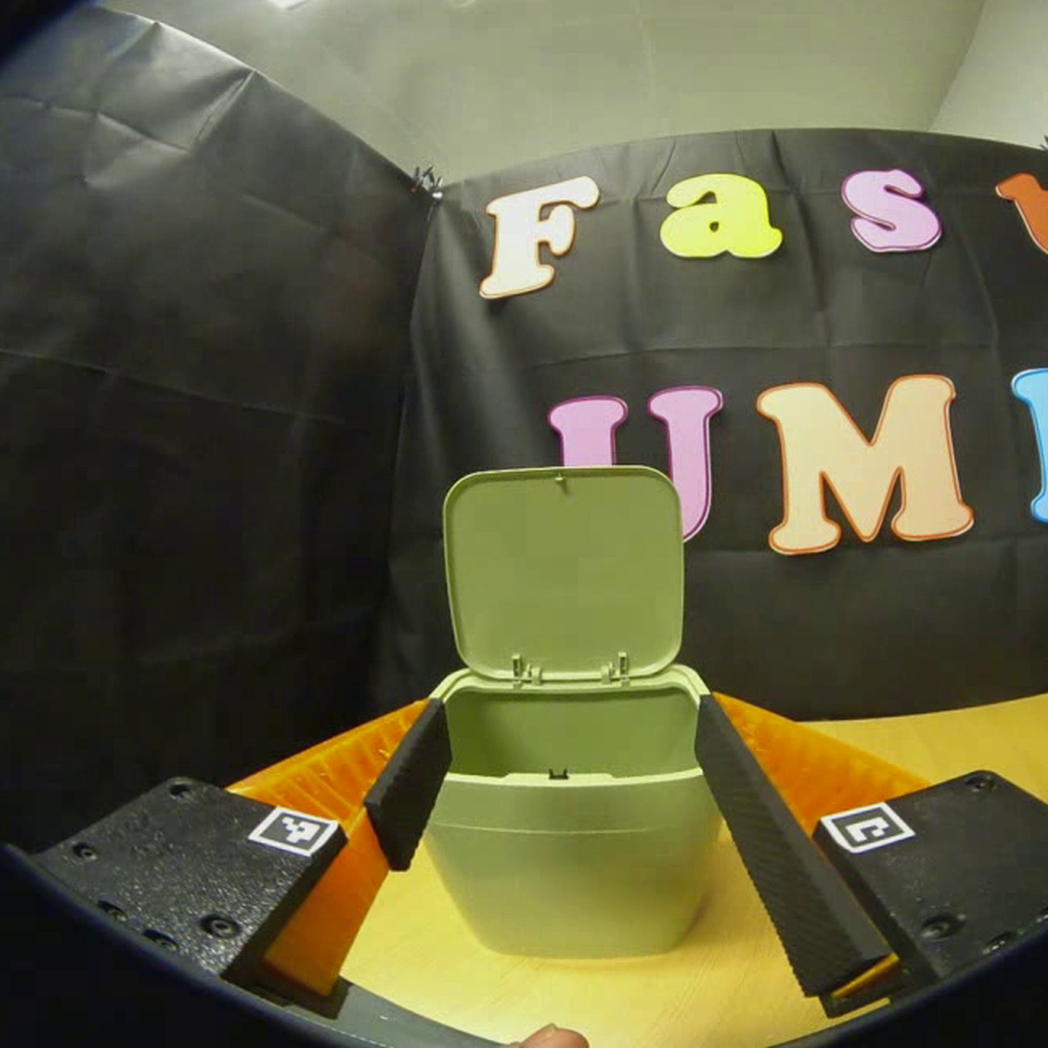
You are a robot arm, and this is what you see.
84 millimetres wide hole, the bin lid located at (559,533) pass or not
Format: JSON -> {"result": false}
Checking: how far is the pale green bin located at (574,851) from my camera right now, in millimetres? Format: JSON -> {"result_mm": 216}
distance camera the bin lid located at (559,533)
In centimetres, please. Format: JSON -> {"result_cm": 39.0}
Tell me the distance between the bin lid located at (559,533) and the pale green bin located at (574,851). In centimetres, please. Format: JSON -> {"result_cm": 26.0}
